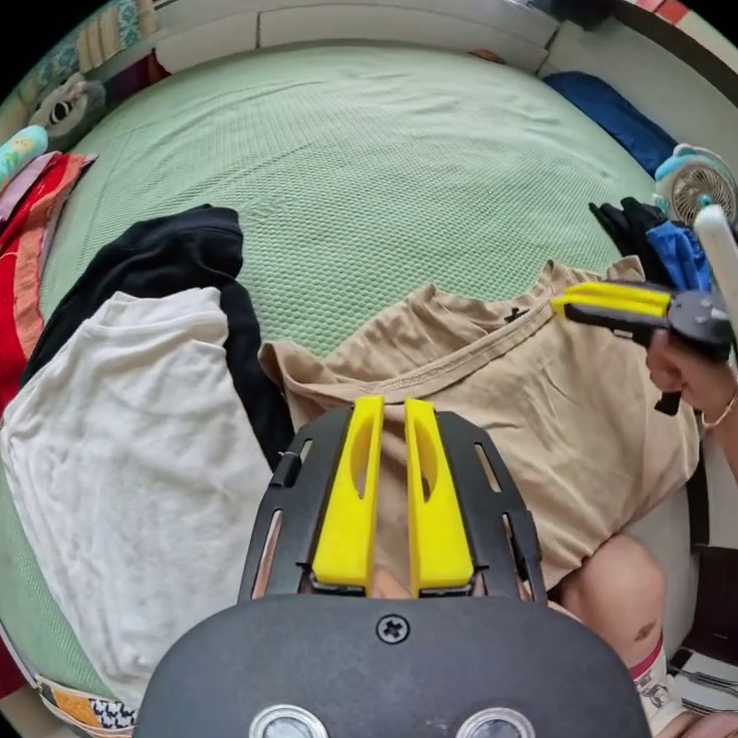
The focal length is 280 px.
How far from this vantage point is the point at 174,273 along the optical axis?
207 mm

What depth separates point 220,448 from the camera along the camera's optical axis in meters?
0.191

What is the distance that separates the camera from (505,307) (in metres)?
0.324

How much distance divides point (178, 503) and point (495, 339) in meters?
0.353

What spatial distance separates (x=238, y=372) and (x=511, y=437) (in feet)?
0.926

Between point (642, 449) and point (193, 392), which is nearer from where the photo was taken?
point (193, 392)

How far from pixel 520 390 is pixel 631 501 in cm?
26.0

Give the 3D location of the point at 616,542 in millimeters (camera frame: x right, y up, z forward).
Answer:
(363, -238, 245)

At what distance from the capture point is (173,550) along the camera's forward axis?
0.164 m

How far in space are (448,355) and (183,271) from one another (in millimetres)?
268

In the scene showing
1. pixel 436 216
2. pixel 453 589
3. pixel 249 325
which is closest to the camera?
pixel 453 589

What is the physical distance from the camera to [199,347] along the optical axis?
0.196 meters

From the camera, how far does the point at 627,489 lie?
256mm

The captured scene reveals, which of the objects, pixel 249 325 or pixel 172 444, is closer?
pixel 172 444

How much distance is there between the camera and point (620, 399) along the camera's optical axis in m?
0.299

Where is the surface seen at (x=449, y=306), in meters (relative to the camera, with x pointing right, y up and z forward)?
(0.090, 0.073, 0.307)

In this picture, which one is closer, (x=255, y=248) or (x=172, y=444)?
(x=172, y=444)

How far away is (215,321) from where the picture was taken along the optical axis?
0.206m

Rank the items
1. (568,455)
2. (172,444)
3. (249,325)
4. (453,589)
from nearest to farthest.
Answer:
1. (453,589)
2. (172,444)
3. (249,325)
4. (568,455)

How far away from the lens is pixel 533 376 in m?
0.301

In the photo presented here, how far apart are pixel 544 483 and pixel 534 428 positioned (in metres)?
0.067

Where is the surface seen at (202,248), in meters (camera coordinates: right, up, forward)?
(-0.146, 0.110, 0.214)

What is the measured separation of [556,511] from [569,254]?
38.9cm
